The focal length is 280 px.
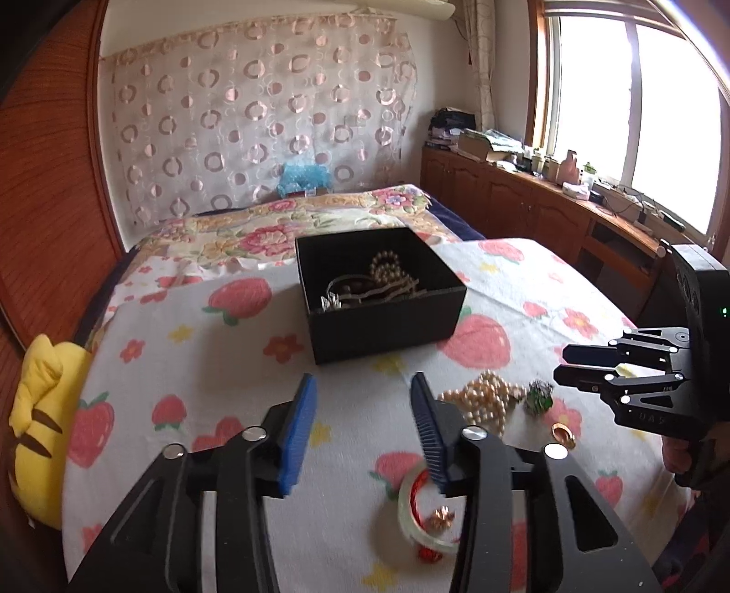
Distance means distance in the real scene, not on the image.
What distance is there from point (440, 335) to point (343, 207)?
117.1cm

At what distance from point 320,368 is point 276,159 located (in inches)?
78.67

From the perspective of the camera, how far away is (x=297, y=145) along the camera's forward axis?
1.747 meters

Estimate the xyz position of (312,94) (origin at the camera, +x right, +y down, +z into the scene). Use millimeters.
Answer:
(-361, -1511, 1516)

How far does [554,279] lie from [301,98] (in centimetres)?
198.5

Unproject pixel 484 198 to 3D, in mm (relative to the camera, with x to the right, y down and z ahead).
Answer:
(768, -714, 1579)

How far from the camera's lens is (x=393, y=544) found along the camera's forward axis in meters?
0.119

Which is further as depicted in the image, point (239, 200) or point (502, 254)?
point (239, 200)

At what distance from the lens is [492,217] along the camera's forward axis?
156.2 cm

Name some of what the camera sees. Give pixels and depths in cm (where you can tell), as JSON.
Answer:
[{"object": "green brooch", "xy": [539, 396], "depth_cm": 19.0}, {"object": "gold ring", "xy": [564, 434]}, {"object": "black box", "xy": [383, 292]}]

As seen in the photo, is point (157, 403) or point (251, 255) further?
point (251, 255)

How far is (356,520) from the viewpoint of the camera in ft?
0.434

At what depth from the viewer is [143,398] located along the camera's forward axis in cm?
18.1

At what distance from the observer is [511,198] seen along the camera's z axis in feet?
4.474

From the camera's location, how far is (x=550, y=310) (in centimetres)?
28.8

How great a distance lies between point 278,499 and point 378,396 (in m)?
0.105

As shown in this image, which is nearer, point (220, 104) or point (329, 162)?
point (220, 104)

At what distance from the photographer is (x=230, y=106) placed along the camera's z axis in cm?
136.3
